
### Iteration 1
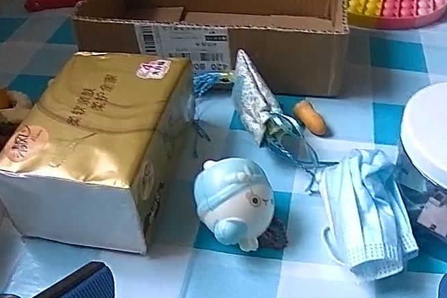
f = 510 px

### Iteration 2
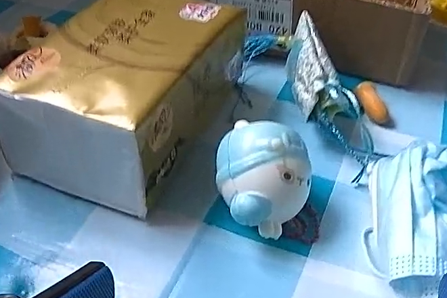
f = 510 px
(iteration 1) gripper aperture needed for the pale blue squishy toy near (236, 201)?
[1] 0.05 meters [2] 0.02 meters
1
